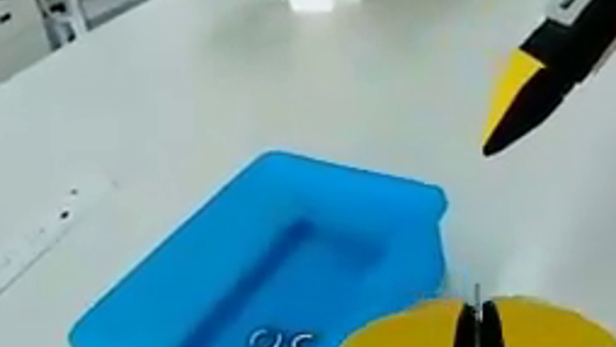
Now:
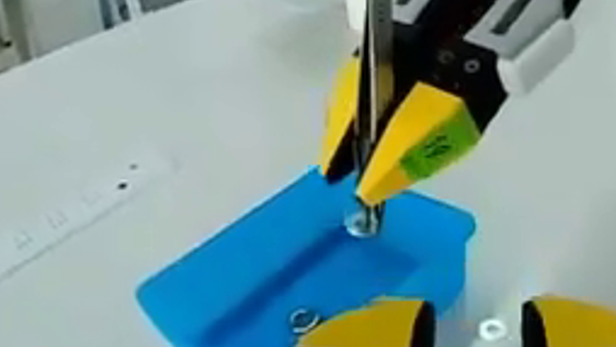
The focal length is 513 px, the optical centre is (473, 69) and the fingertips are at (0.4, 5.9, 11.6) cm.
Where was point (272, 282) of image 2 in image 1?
[226, 302]
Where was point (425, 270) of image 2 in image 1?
[394, 258]
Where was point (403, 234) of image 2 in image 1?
[365, 220]
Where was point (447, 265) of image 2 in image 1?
[419, 249]
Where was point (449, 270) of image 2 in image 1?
[423, 254]
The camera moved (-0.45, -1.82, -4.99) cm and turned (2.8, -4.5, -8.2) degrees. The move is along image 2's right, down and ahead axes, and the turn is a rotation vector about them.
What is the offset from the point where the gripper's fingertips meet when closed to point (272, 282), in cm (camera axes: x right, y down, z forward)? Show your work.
Match in image 1: (226, 302)
Lens distortion: too large to triangulate
Depth by eye ≈ 28.8 cm
Right of the camera ≈ -12.7 cm
Down from the camera ≈ 13.5 cm
Offset = (right, down, depth) - fingertips = (-12.7, 13.5, 28.8) - (0.4, 5.9, 11.6) = (-13.1, 7.6, 17.2) cm
Between the fingers? no
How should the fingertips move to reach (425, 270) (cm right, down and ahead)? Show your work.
Match in image 1: (394, 258)
Lens distortion: too large to triangulate
Depth by eye ≈ 24.9 cm
Right of the camera ≈ -2.5 cm
Down from the camera ≈ 10.3 cm
Offset = (right, down, depth) - fingertips = (-2.5, 10.3, 24.9) - (0.4, 5.9, 11.6) = (-2.9, 4.4, 13.3) cm
Between the fingers? no
